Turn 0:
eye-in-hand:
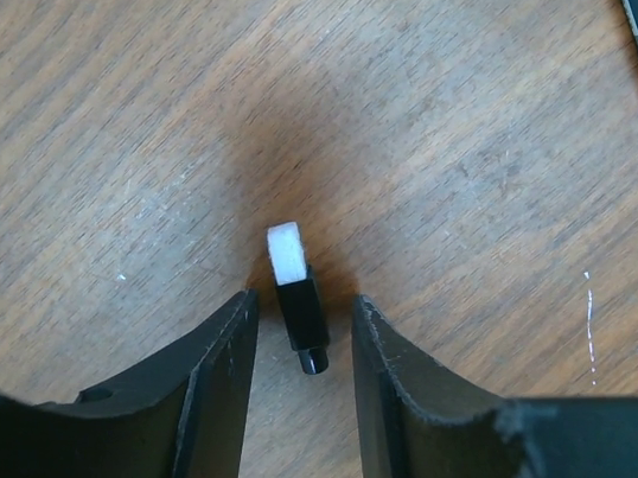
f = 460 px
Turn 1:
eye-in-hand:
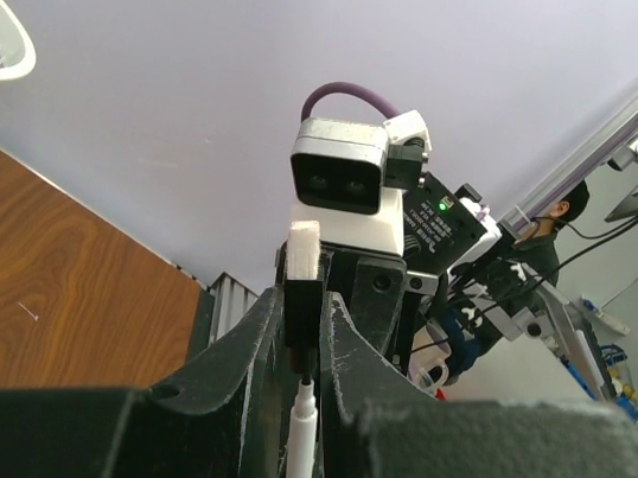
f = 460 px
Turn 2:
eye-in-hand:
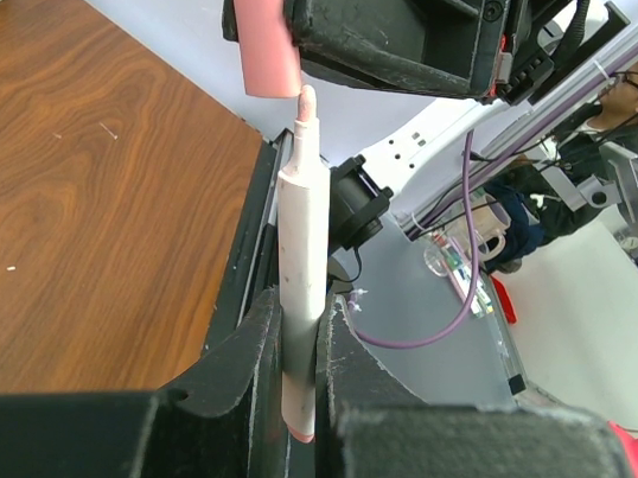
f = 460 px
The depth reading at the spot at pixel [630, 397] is 207.2 centimeters.
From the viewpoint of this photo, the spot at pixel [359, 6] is 10.2 centimeters away.
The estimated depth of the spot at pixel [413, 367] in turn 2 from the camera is 62.3 centimeters.
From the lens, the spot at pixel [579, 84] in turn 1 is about 68.5 centimeters away.
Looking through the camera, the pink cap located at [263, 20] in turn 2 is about 8.8 centimeters away.
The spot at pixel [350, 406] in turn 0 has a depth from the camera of 16.5 centimeters.
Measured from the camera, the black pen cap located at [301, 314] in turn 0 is 14.2 centimeters away.
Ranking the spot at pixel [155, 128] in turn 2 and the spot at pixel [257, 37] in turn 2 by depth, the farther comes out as the spot at pixel [155, 128] in turn 2.
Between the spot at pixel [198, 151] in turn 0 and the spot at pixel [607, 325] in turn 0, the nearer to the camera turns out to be the spot at pixel [198, 151] in turn 0.
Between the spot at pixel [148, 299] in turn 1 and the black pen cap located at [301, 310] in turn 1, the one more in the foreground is the black pen cap located at [301, 310] in turn 1.
